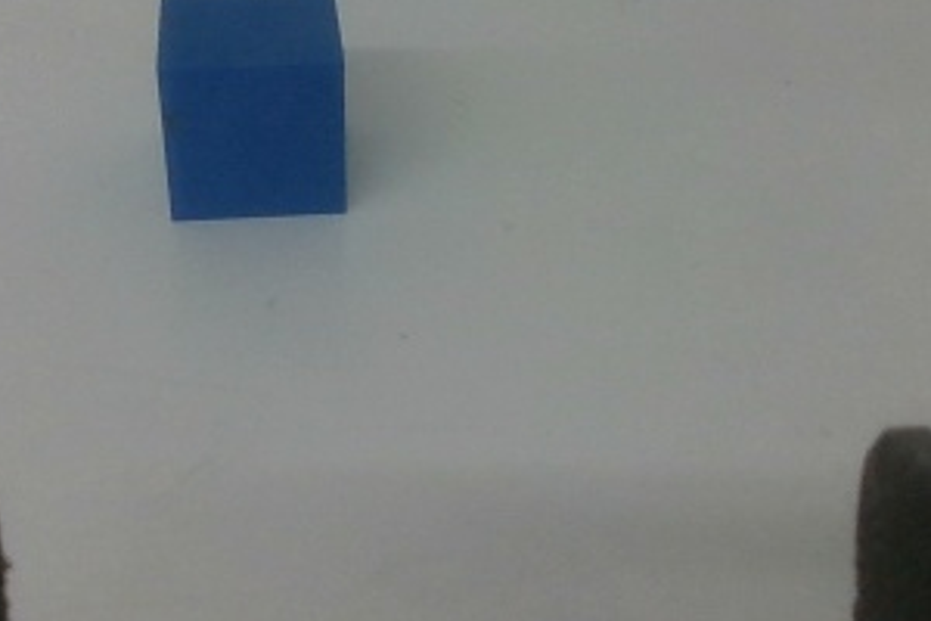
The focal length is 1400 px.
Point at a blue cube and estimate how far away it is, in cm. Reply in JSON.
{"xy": [249, 97], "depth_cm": 37.9}
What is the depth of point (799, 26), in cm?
50.7
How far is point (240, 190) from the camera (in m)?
0.400
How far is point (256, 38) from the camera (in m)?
0.384
